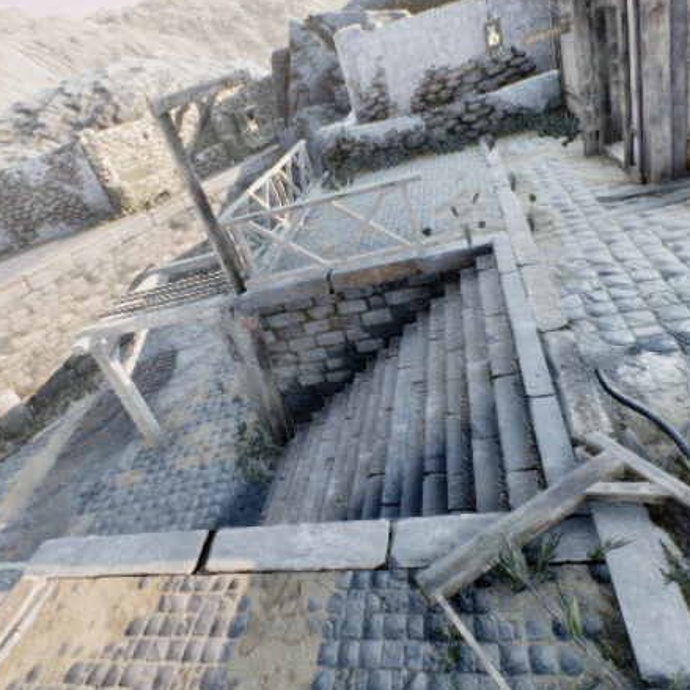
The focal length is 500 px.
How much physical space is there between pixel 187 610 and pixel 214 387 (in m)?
9.41

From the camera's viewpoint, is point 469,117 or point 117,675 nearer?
point 117,675

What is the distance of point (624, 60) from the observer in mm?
6446

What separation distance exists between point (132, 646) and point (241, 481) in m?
6.06

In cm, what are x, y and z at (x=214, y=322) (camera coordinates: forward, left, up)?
(843, 220, 40)

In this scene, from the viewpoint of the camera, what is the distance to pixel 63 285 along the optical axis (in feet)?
49.5

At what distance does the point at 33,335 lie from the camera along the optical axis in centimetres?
1458

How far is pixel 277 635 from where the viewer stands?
10.1 ft

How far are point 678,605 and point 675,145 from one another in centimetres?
587

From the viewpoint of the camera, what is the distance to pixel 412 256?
7096 mm

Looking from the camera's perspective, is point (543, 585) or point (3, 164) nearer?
point (543, 585)

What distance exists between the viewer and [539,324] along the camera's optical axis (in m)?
4.74

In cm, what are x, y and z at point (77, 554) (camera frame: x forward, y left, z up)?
(413, 217, -168)

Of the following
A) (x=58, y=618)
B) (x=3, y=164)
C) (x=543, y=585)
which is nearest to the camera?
(x=543, y=585)

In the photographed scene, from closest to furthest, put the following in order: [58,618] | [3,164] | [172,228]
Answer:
[58,618]
[172,228]
[3,164]

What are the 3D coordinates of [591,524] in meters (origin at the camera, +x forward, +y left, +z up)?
(3.04, -1.44, -1.04)

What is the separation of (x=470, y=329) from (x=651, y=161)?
132 inches

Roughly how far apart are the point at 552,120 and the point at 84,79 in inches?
1151

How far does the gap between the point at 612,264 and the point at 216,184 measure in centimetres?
1658

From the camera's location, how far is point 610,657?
2.46 m

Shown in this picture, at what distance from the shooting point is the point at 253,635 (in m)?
3.11

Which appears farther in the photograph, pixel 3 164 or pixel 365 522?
pixel 3 164

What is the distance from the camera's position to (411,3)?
2359 centimetres
